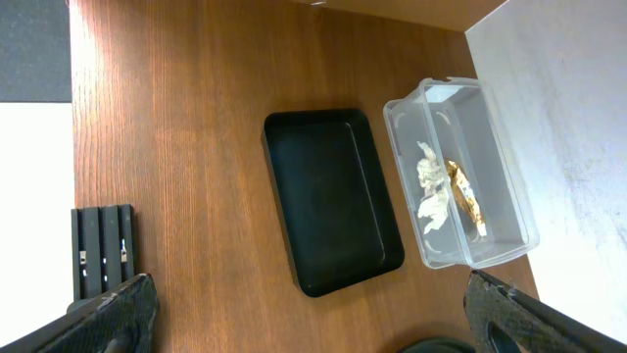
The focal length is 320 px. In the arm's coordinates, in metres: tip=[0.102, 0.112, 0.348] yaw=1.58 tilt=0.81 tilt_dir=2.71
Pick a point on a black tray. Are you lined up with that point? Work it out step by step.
Black tray: pixel (340, 228)
Where the gripper would land if lowered vertically: (200, 265)
Error right in the image ≈ 0.212 m
Error up in the image ≈ 0.056 m
Image right, in the arm's axes = (cos(yaw), sin(yaw)) = (cos(1.58), sin(1.58)) = (-0.009, 1.000)
Image up, in the arm's axes = (-sin(yaw), cos(yaw)) = (-1.000, -0.009)
Move = error right × image right + error up × image up = 0.212 × (-0.009, 1.000) + 0.056 × (-1.000, -0.009) = (-0.058, 0.211) m
New position = tip + move = (0.102, 0.112) + (-0.058, 0.211) = (0.044, 0.323) m
Length of the move = √((-0.058)² + 0.211²) = 0.219 m
Lined up (within 0.02 m)? 0.219 ≥ 0.02, so no
